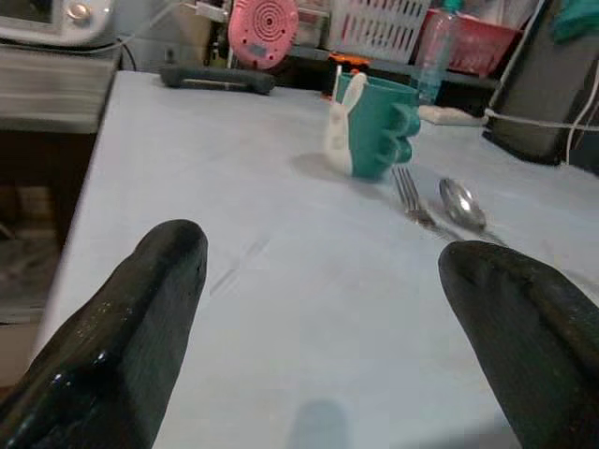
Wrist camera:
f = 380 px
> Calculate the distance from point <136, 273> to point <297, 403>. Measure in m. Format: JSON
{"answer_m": 0.111}
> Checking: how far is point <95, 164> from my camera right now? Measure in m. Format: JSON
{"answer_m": 0.328}
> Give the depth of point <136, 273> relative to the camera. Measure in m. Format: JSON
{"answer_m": 0.070}
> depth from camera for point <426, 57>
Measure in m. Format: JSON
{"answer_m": 0.805}
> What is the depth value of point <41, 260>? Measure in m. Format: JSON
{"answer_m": 0.859}
